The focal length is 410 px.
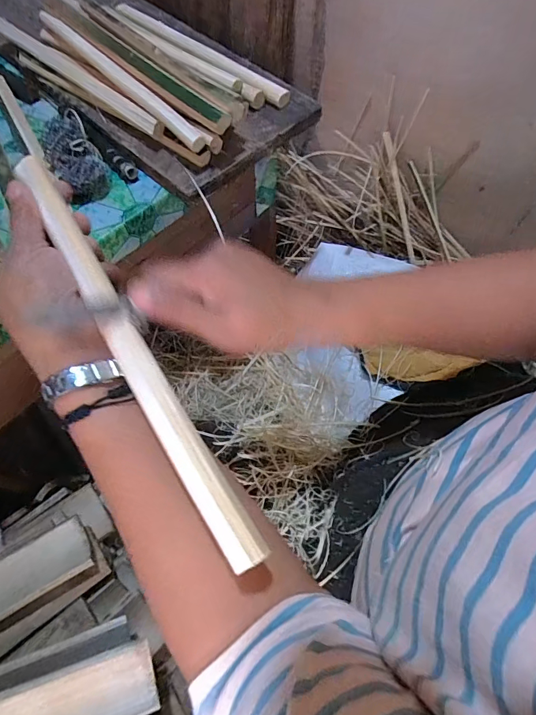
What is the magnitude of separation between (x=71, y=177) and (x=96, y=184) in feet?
0.08

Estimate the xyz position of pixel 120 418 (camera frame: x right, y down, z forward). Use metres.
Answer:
(-0.086, 0.036, 0.235)

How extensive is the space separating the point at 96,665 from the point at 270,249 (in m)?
0.57

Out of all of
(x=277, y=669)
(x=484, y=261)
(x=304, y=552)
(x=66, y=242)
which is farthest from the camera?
(x=304, y=552)

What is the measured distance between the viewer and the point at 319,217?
788mm

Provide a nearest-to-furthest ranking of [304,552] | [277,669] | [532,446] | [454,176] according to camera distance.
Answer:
[277,669] < [532,446] < [304,552] < [454,176]

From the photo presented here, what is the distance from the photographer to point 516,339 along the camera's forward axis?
0.986 feet

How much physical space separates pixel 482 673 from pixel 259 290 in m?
0.21

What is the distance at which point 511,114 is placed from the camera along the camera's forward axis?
0.63 meters

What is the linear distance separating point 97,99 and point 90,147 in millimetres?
67

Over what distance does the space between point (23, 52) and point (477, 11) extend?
1.962 ft

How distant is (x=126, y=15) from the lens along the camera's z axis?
55.1 centimetres

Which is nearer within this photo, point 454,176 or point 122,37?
point 122,37

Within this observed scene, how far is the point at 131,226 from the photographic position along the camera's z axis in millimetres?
434

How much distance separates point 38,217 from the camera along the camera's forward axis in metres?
0.27

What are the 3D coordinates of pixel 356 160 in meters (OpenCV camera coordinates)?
(0.158, -0.351, 0.720)

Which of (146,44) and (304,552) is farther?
(146,44)

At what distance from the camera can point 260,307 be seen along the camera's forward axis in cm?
25.8

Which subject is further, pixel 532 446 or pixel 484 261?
pixel 484 261

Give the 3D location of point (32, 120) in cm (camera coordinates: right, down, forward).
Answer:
(-29.0, -29.2, 49.7)

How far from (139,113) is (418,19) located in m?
0.46

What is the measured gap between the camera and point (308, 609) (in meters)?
0.23

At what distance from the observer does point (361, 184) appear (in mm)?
755
